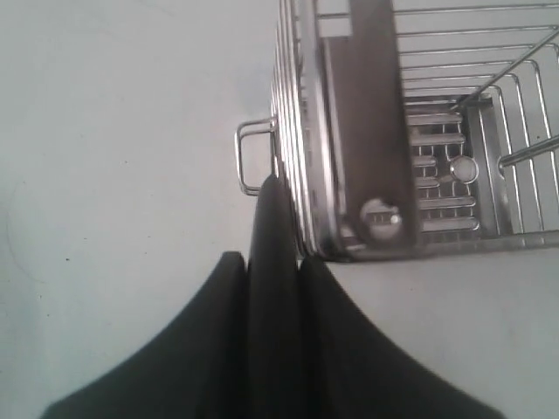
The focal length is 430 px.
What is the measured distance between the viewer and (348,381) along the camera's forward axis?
0.07 metres

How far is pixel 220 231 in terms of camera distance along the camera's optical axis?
28.0 centimetres

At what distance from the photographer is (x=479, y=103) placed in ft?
1.00

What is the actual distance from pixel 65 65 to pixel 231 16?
0.12 m

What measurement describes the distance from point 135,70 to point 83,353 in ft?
0.61

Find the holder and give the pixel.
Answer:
(366, 131)

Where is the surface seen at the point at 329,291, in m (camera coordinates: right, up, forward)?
(0.012, -0.023, 0.097)

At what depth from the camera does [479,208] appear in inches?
11.28

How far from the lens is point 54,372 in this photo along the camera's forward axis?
0.832 feet

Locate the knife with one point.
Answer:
(265, 210)

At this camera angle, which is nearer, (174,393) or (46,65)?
(174,393)

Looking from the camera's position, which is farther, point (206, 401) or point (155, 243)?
point (155, 243)

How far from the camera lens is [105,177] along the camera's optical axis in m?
0.28

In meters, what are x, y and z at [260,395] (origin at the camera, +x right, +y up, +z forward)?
(-0.003, -0.031, 0.066)

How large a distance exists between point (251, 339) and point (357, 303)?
0.21m

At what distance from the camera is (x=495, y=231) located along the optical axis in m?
0.29

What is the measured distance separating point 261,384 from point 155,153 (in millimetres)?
240

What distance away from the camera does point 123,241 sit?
274 millimetres

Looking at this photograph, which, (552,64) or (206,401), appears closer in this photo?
(206,401)
